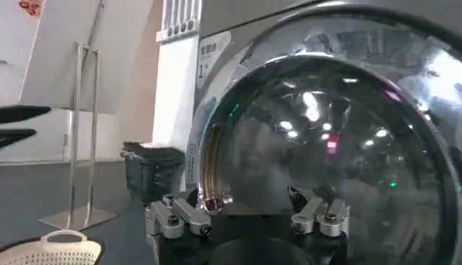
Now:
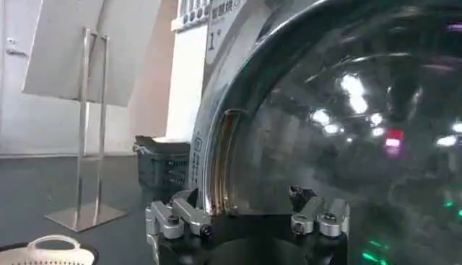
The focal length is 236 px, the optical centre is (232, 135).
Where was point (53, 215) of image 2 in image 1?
[47, 219]
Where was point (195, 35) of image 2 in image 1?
[179, 48]
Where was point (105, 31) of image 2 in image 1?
[97, 45]
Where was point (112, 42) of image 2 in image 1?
[103, 55]
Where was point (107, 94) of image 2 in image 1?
[98, 104]
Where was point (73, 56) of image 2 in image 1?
[66, 69]
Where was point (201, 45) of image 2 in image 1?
[185, 56]
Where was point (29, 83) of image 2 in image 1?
[25, 93]
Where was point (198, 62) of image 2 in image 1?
[182, 72]
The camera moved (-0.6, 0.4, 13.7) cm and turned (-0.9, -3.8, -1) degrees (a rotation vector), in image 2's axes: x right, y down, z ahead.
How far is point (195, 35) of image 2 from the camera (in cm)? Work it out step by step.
Same point in image 1: (179, 48)
Lens distortion: small
Corrected for the turn = (179, 48) rotated by (0.9, 3.8, 1) degrees = (196, 44)
Shift in y = 44 - 35 = 9 px, too small to triangulate
Depth: about 164.1 cm
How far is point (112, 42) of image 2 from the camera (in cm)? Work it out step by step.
Same point in image 1: (103, 55)
Lens distortion: small
Corrected for the turn = (103, 55) rotated by (0.9, 3.8, 1) degrees = (123, 52)
Shift in x = 123 - 112 = 11 px
Pixels from centre = 123 - 232 = -109 px
Depth = (focal length * move right - pixels from centre * move ahead) / shift = (236 * (-0.6) - (-109) * 13.7) / 11 = (-141.6 - (-1493.3)) / 11 = 1351.7 / 11 = 122.9 cm
